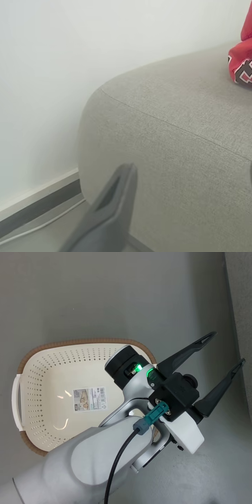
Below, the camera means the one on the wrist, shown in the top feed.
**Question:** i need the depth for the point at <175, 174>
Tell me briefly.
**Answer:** The point at <175, 174> has a depth from the camera of 359 millimetres.

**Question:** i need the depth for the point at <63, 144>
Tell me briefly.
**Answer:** The point at <63, 144> has a depth from the camera of 692 millimetres.

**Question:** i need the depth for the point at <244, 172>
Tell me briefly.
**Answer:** The point at <244, 172> has a depth from the camera of 298 millimetres.

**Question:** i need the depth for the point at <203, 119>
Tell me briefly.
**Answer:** The point at <203, 119> has a depth from the camera of 360 millimetres.

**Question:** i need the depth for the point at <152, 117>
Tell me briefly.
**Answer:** The point at <152, 117> has a depth from the camera of 398 millimetres.

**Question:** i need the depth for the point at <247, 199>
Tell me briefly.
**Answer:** The point at <247, 199> has a depth from the camera of 291 millimetres.

